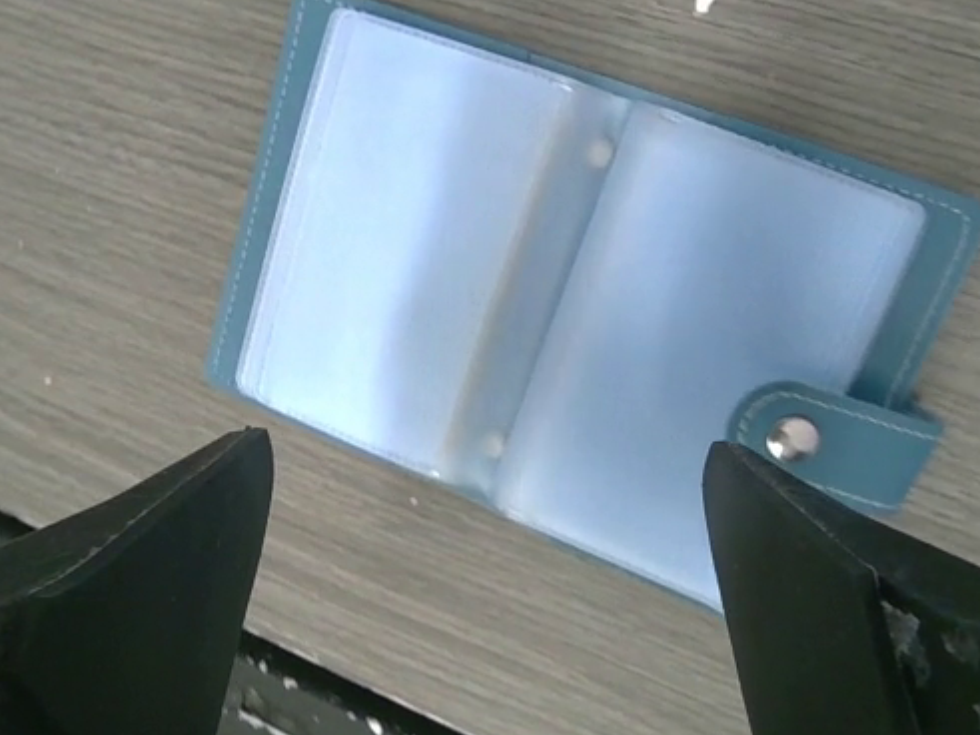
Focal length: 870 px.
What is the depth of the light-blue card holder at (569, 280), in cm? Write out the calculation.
Actual size ≈ 16.4 cm
Edge pixels: (248, 204), (939, 435)
Apparent size = √((939 - 248)² + (435 - 204)²) = 729 px
Distance = focal length × actual size / apparent size = 870 × 16.4 / 729 = 19.6 cm
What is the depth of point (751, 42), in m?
0.180
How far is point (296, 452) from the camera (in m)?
0.230
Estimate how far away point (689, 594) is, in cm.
19.6
